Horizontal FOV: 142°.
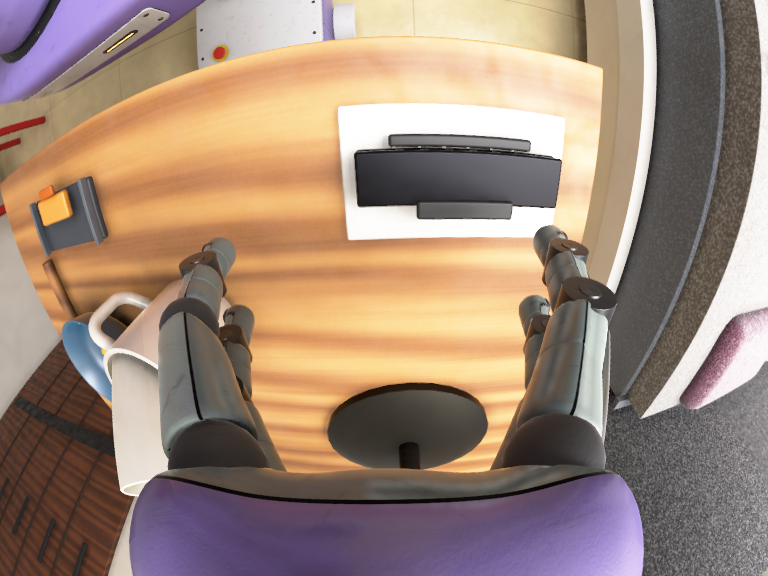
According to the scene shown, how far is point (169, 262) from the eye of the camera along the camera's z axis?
219 mm

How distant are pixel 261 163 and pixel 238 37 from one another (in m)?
0.666

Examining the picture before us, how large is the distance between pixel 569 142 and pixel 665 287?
2.243ft

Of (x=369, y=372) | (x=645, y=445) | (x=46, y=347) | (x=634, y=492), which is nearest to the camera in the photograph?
(x=369, y=372)

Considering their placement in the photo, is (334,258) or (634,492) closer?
(334,258)

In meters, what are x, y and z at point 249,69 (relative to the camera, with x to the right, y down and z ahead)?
(-0.085, -0.138, 0.148)

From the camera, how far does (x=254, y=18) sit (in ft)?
1.594

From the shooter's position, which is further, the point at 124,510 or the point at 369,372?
the point at 124,510

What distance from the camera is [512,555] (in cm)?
2.1

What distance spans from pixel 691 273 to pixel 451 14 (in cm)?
96.5

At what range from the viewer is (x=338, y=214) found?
20.3 centimetres

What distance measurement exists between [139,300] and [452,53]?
301mm

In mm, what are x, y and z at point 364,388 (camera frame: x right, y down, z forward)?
(-19, 100, 295)

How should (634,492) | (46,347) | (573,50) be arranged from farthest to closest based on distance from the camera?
1. (46,347)
2. (573,50)
3. (634,492)

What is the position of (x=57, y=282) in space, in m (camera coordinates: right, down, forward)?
(-0.382, -0.006, 0.216)

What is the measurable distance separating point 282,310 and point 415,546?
0.782 ft

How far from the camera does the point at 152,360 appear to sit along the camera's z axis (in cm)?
15.0

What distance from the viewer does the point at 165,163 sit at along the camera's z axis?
176 mm

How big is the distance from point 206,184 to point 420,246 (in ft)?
0.529

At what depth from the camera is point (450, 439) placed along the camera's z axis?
317 millimetres

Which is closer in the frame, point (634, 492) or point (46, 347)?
point (634, 492)

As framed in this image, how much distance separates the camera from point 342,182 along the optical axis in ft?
0.628

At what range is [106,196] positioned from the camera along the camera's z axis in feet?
0.600
